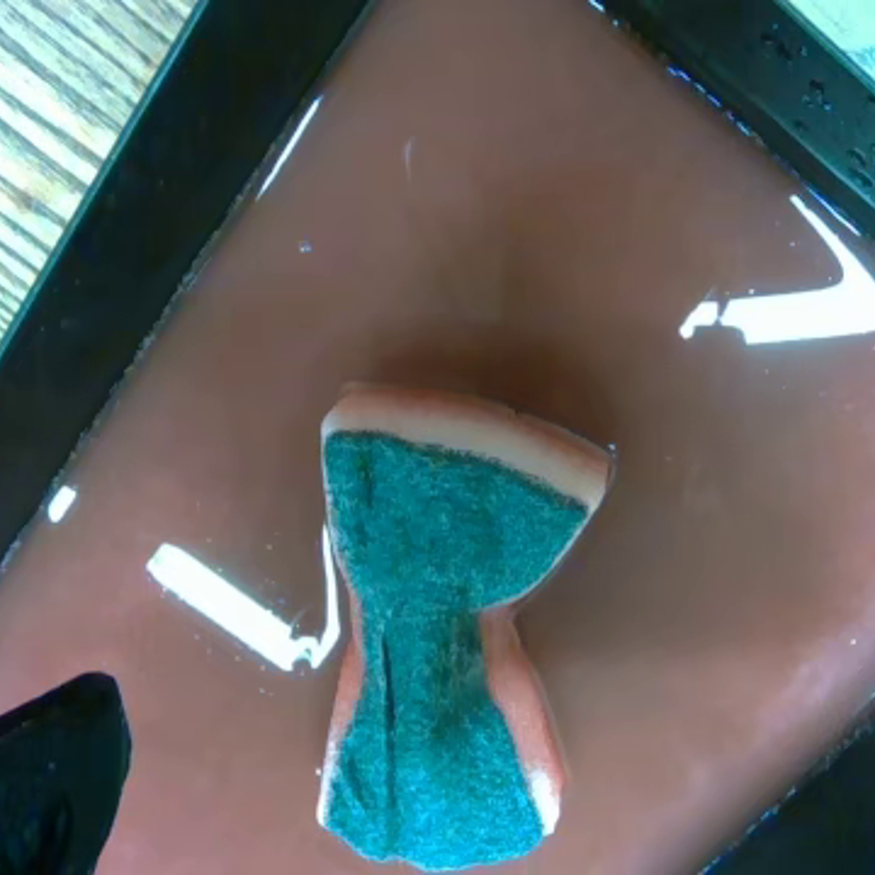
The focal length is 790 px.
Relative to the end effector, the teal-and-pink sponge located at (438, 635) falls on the left.
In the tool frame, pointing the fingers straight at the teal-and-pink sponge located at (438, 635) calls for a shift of 0.5 inches to the left and 1.1 inches down.
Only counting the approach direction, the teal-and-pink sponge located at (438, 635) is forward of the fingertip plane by 1.9 inches.
